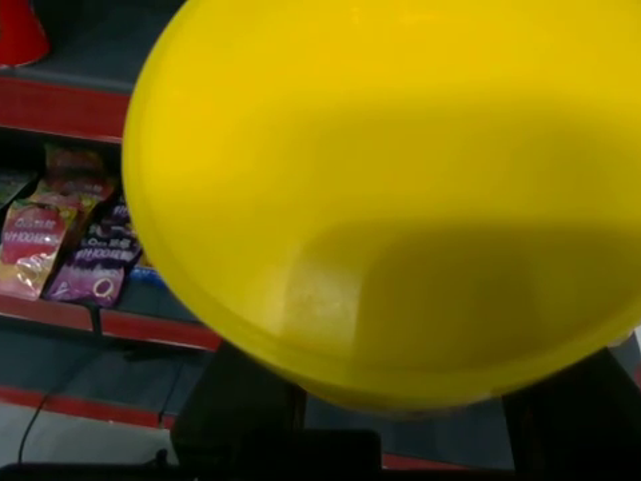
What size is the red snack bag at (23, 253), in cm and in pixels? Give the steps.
Physical span ~ 15.7 cm
Edge pixels: (5, 292), (47, 204)
Span in pixels = sqrt((47 - 5)**2 + (292 - 204)**2) = 98 px
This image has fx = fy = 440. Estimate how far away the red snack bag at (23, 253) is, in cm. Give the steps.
Depth = focal length * physical span / span in pixels = 440 * 15.7 / 98 = 70.5 cm
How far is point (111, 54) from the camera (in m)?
0.381
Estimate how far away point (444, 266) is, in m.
0.061
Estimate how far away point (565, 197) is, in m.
0.064
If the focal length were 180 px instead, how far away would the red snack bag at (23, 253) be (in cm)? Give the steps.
Depth = focal length * physical span / span in pixels = 180 * 15.7 / 98 = 28.8 cm
